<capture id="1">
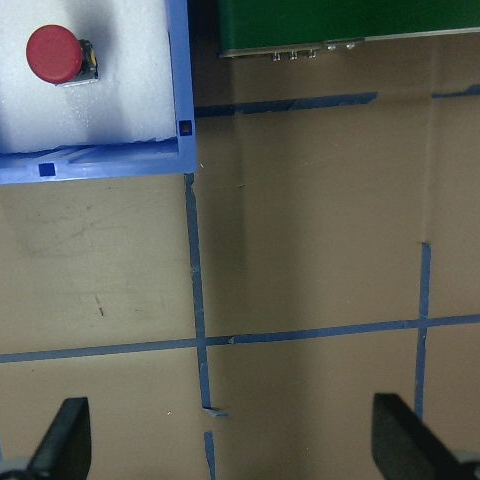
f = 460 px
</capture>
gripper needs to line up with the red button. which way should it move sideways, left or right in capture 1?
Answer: left
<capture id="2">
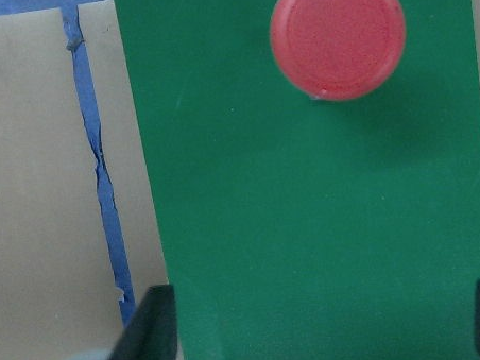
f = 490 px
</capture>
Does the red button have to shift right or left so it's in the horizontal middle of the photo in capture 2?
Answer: left
